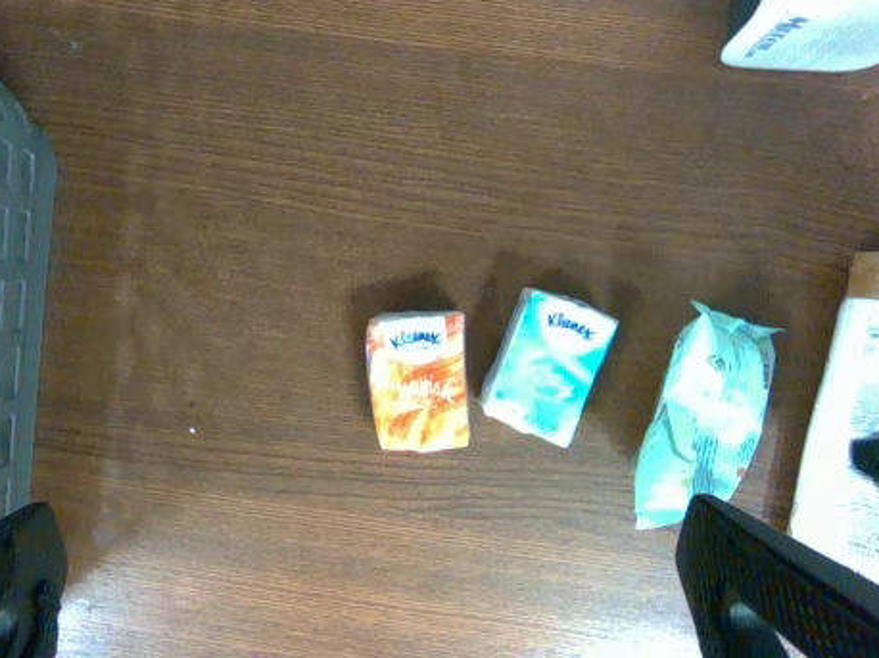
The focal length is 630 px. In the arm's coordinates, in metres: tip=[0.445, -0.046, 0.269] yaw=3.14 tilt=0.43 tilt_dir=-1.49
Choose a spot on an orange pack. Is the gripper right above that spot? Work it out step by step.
Orange pack: pixel (415, 340)
Going straight down, the gripper lands at: (392, 364)
Error right in the picture ≈ 0.013 m
Error up in the picture ≈ 0.013 m
Picture right, in the arm's axes = (cos(yaw), sin(yaw)) = (cos(3.14), sin(3.14)) = (-1.000, 0.002)
Picture up, in the arm's axes = (-sin(yaw), cos(yaw)) = (-0.002, -1.000)
Move = error right · picture right + error up · picture up = 0.013 · (-1.000, 0.002) + 0.013 · (-0.002, -1.000) = (-0.013, -0.013) m
Goal = tip + move = (0.445, -0.046) + (-0.013, -0.013) = (0.432, -0.059) m
Distance to move = √((-0.013)² + (-0.013)²) = 0.018 m
Lined up (within 0.02 m)? 0.018 < 0.02, so yes
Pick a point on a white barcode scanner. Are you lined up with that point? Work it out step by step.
White barcode scanner: pixel (824, 18)
Going straight down, the gripper lands at: (392, 364)
Error right in the picture ≈ 0.211 m
Error up in the picture ≈ 0.174 m
Picture right, in the arm's axes = (cos(yaw), sin(yaw)) = (cos(3.14), sin(3.14)) = (-1.000, 0.002)
Picture up, in the arm's axes = (-sin(yaw), cos(yaw)) = (-0.002, -1.000)
Move = error right · picture right + error up · picture up = 0.211 · (-1.000, 0.002) + 0.174 · (-0.002, -1.000) = (-0.211, -0.174) m
Goal = tip + move = (0.445, -0.046) + (-0.211, -0.174) = (0.234, -0.220) m
Distance to move = √((-0.211)² + (-0.174)²) = 0.273 m
Lined up (within 0.02 m)? 0.273 ≥ 0.02, so no
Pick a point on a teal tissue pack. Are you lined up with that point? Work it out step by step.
Teal tissue pack: pixel (559, 332)
Going straight down, the gripper lands at: (392, 364)
Error right in the picture ≈ 0.091 m
Error up in the picture ≈ 0.018 m
Picture right, in the arm's axes = (cos(yaw), sin(yaw)) = (cos(3.14), sin(3.14)) = (-1.000, 0.002)
Picture up, in the arm's axes = (-sin(yaw), cos(yaw)) = (-0.002, -1.000)
Move = error right · picture right + error up · picture up = 0.091 · (-1.000, 0.002) + 0.018 · (-0.002, -1.000) = (-0.091, -0.018) m
Goal = tip + move = (0.445, -0.046) + (-0.091, -0.018) = (0.354, -0.064) m
Distance to move = √((-0.091)² + (-0.018)²) = 0.093 m
Lined up (within 0.02 m)? 0.093 ≥ 0.02, so no
